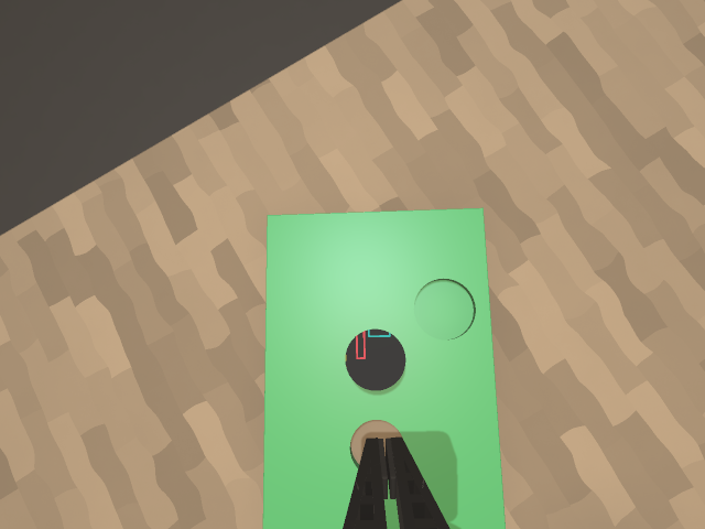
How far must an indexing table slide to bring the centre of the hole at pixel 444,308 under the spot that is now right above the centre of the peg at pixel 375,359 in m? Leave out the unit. 0.054
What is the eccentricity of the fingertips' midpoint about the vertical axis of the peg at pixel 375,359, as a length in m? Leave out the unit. 0.026
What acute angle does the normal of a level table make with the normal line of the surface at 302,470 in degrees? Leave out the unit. 0
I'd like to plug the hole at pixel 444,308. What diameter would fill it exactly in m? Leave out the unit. 0.039
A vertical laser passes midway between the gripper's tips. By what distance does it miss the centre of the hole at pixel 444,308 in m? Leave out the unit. 0.070
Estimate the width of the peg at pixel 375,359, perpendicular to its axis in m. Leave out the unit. 0.035
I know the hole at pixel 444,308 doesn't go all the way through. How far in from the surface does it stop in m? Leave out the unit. 0.007
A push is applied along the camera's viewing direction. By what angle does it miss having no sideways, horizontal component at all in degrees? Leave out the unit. 10
